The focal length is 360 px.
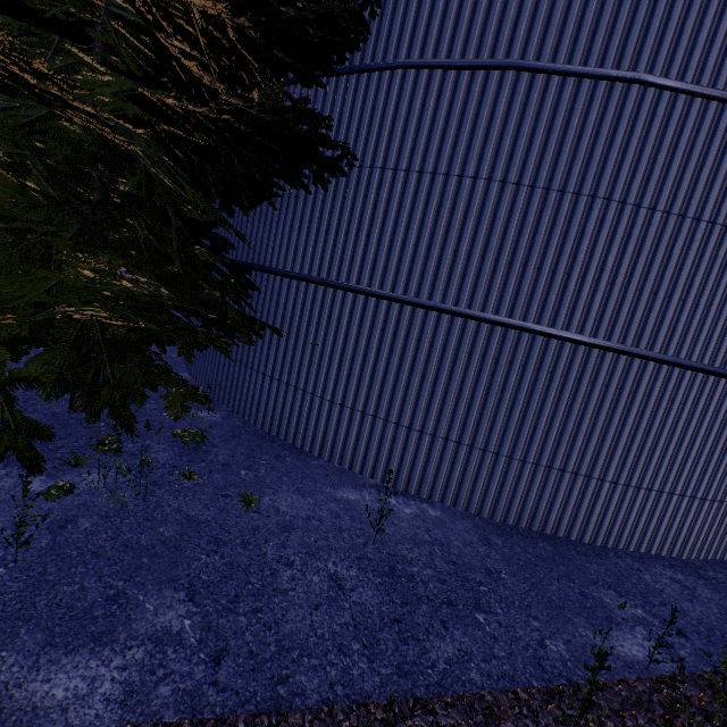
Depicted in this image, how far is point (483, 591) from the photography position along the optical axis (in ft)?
12.5

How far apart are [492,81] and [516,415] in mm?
4367

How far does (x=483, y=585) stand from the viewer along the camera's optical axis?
3906 millimetres

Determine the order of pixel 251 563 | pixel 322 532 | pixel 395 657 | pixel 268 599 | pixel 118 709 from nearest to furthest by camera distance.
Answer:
pixel 118 709 → pixel 395 657 → pixel 268 599 → pixel 251 563 → pixel 322 532

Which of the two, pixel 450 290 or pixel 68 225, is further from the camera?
pixel 450 290

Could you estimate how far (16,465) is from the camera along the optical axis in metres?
4.09

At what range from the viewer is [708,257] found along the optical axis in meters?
4.57

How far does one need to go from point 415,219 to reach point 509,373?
8.25 ft

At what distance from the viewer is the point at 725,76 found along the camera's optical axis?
4246 mm

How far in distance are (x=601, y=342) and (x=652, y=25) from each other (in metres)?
3.69

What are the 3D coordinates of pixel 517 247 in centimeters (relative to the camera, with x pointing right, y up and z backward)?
(203, 153, -479)

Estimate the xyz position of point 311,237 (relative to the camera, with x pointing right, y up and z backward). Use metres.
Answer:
(-0.84, 2.03, -5.88)

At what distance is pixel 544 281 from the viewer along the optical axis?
4.77m

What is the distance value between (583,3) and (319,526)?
6.93 m

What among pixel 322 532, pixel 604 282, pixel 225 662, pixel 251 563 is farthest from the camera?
pixel 604 282

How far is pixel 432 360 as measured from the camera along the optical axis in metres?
5.20

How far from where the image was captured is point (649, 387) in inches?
191

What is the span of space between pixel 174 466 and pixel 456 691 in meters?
3.95

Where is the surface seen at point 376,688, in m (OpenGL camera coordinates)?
(0.09, -2.34, -2.61)

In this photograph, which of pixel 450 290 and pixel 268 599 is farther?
pixel 450 290

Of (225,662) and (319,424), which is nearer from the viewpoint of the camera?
(225,662)

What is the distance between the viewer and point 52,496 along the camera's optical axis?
3.62 m

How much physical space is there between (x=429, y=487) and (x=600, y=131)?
5.17 m
